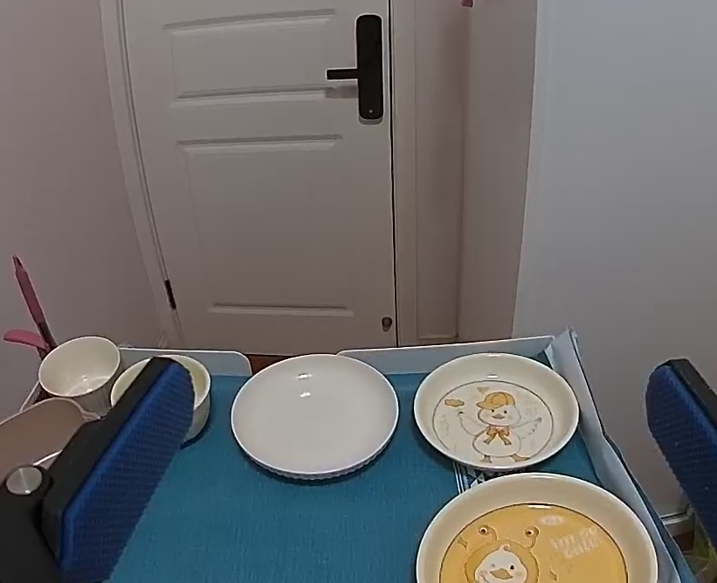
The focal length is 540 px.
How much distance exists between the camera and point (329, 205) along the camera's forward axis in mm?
1338

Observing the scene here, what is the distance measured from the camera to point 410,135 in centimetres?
123.5

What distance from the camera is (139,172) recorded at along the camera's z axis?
1.315 meters

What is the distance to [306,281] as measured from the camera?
146.2cm

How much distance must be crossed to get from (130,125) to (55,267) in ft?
1.410

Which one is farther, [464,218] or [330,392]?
[464,218]

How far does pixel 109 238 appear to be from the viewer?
1.271 meters

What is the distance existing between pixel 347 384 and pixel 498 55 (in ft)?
1.642

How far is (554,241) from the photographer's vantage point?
617mm

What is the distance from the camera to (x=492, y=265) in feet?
2.796

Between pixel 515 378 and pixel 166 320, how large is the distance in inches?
49.55

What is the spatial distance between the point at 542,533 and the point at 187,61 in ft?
3.972

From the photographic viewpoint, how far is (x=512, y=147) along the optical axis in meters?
0.659

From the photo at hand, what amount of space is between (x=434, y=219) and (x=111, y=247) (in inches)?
33.00

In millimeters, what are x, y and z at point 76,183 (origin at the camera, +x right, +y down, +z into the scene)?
(-656, -223, 1100)

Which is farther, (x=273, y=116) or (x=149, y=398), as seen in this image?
(x=273, y=116)

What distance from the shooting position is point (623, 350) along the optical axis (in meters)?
0.695

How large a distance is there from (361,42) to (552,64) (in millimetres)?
720

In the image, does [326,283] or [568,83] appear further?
[326,283]

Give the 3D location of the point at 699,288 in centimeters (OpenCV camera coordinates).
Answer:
(45.6, 0.9, 62.3)

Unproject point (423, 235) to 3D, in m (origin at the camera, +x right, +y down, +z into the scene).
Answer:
(0.168, -0.143, 1.368)

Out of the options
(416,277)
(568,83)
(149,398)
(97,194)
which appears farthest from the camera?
(416,277)

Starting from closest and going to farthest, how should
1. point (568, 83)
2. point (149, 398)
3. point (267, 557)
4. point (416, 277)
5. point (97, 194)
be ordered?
point (149, 398) < point (267, 557) < point (568, 83) < point (97, 194) < point (416, 277)
